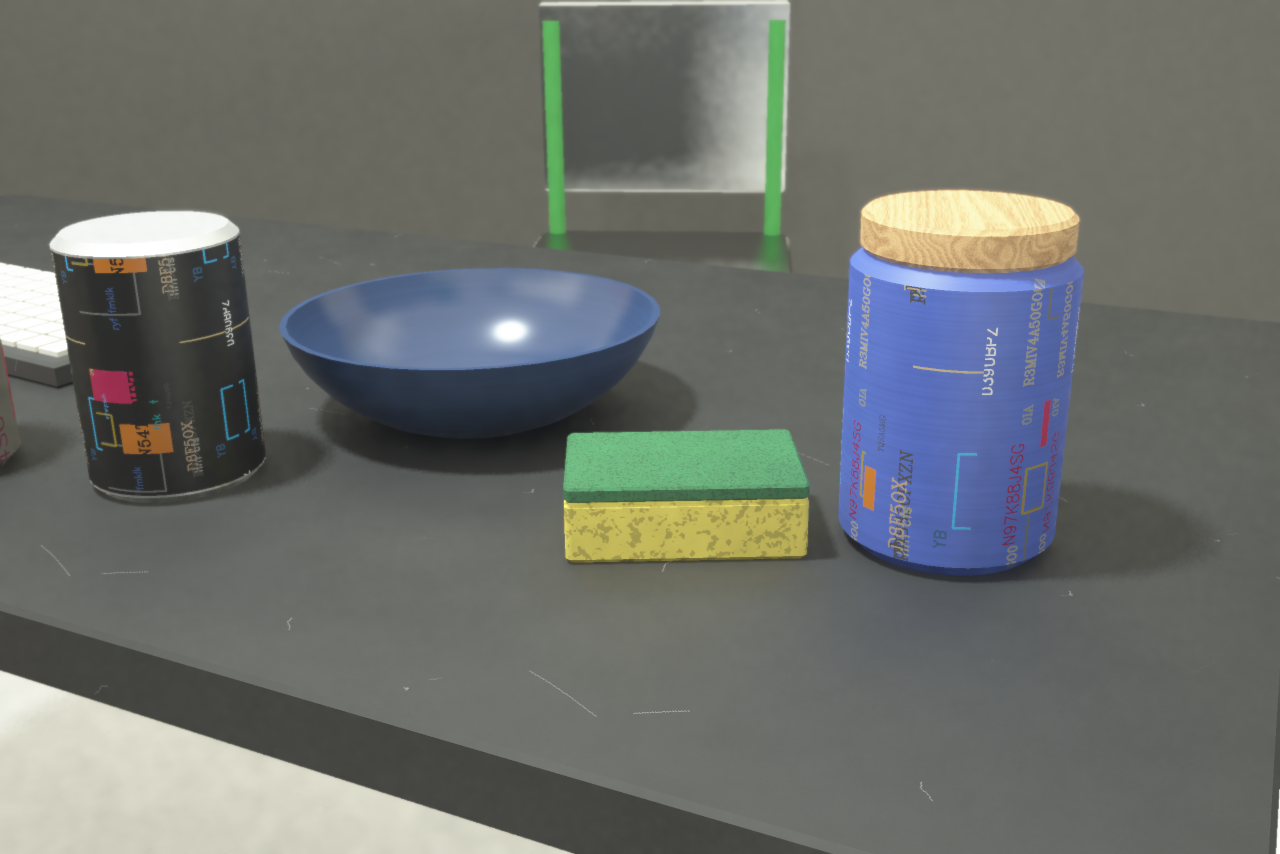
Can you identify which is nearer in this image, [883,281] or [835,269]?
[883,281]

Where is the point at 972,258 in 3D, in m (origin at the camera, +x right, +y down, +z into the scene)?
(0.111, -0.056, 0.435)

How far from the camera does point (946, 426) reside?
1.489 ft

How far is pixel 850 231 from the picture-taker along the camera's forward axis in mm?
2874

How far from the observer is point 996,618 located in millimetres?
448

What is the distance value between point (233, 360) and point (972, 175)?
2.484 meters

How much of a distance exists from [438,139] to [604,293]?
2.298 m

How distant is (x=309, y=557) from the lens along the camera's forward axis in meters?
0.498

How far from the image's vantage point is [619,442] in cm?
52.3

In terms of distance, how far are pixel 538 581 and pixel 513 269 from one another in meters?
0.281

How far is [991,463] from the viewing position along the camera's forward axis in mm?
457

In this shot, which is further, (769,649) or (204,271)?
(204,271)

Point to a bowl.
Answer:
[471, 336]

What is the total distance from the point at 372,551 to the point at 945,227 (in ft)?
0.799

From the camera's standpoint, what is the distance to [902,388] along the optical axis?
0.457 meters

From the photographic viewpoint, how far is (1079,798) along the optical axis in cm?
35.4

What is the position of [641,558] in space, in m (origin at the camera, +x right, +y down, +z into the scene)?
(0.001, 0.049, 0.490)

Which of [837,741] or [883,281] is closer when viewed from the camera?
[837,741]

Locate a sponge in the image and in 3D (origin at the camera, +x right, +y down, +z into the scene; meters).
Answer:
[684, 496], at (0.016, 0.026, 0.481)
